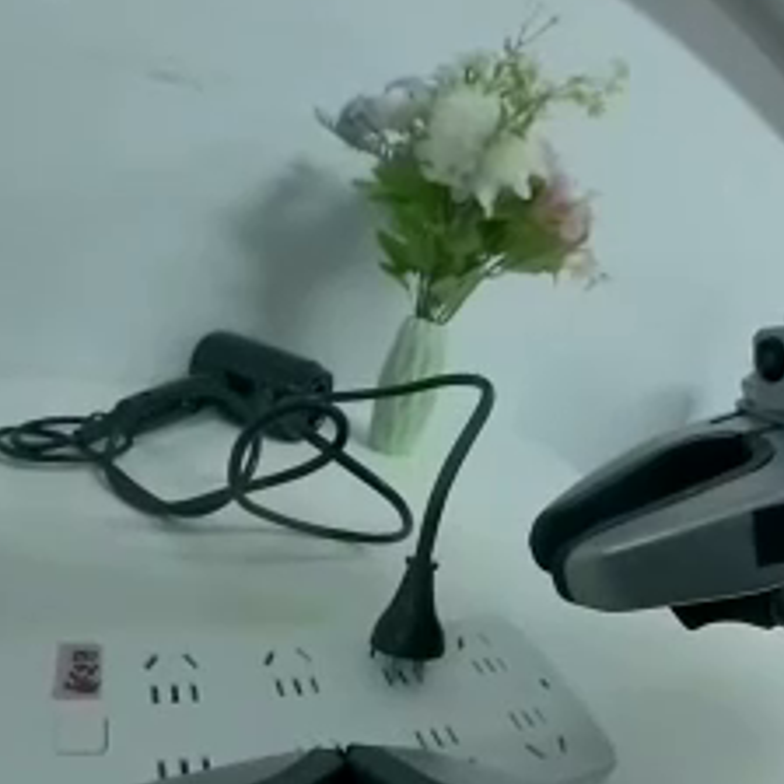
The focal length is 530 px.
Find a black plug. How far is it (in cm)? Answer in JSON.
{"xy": [407, 628], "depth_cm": 19.2}
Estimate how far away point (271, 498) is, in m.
0.371
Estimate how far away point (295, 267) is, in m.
0.519
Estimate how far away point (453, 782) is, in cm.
8.6
